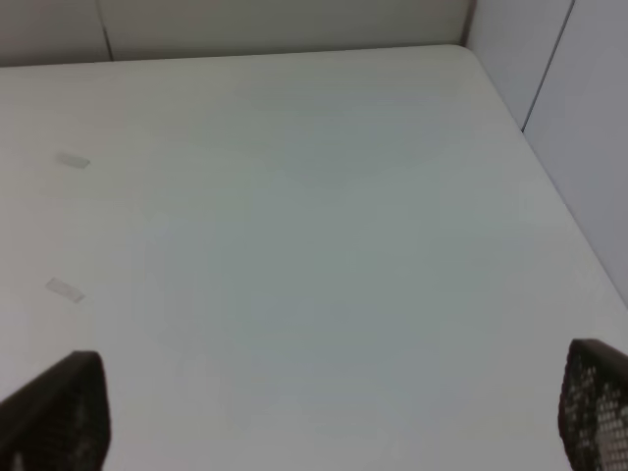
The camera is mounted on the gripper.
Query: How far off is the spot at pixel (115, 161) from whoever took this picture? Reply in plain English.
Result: The spot at pixel (115, 161) has a depth from the camera of 21.3 inches.
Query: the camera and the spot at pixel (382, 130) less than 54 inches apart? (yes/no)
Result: yes
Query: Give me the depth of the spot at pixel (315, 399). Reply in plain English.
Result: In this image, the depth of the spot at pixel (315, 399) is roughly 15.7 inches.
